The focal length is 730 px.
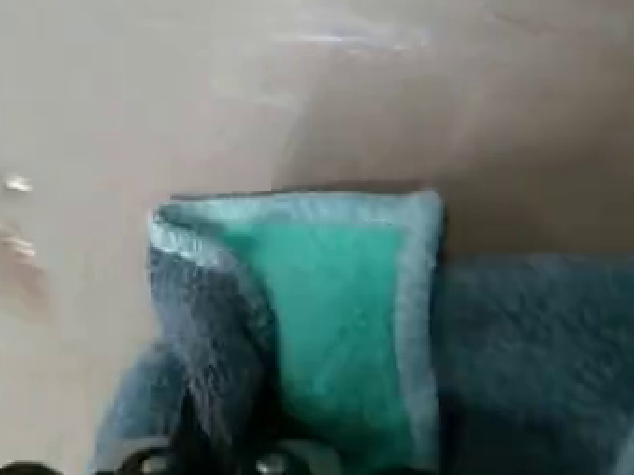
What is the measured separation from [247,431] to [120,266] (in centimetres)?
6.2

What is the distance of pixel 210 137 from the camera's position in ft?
0.468

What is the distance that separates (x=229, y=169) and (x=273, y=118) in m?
0.016

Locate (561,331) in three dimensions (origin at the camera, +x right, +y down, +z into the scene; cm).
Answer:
(3.9, 1.5, 12.0)

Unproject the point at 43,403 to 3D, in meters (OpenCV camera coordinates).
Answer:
(-0.082, 0.049, 0.218)

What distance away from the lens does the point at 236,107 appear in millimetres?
136

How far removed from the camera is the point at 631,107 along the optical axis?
110 mm

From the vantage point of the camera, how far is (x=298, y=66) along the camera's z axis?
127mm

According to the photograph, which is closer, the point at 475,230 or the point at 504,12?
the point at 504,12

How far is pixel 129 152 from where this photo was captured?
15.3cm

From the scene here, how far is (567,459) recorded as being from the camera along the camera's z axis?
0.123 metres

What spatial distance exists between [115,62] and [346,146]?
50mm

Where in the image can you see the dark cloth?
(552,367)

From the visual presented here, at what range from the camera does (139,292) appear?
0.572 ft

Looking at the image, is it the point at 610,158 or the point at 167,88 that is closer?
the point at 610,158

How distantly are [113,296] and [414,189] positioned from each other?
8.6cm

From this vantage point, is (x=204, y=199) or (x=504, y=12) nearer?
(x=504, y=12)

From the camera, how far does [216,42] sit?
0.130m
